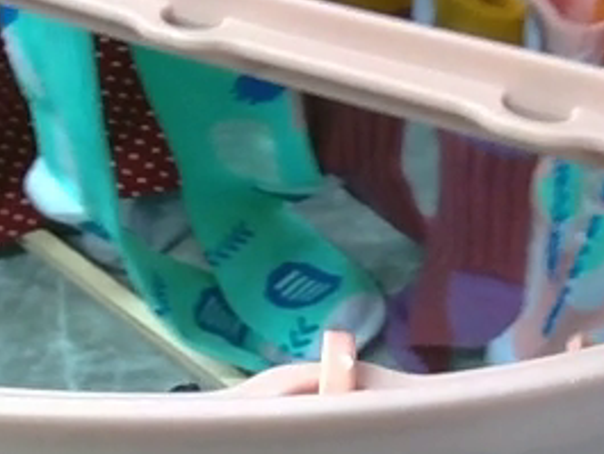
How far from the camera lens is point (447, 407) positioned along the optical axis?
0.282ft

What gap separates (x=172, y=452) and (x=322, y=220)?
58.3cm

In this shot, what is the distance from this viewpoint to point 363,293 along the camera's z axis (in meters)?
0.599

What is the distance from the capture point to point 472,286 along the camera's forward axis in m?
0.480

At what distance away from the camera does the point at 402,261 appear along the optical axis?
2.085 ft

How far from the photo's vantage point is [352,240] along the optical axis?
0.649 metres

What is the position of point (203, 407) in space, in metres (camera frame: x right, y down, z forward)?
(-0.009, 0.017, 0.081)

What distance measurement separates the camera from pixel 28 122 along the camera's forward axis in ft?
1.923

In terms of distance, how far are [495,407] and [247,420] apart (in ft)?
0.083

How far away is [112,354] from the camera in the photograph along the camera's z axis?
607mm

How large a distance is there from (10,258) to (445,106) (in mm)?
570

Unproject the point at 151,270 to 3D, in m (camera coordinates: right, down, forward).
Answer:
(-0.088, 0.026, 0.525)

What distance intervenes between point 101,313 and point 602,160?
0.523 m

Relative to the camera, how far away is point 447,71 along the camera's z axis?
0.153 meters

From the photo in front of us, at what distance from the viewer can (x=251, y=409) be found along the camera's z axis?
0.268ft

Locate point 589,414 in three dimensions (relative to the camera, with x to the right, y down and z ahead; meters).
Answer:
(0.030, 0.020, 0.092)
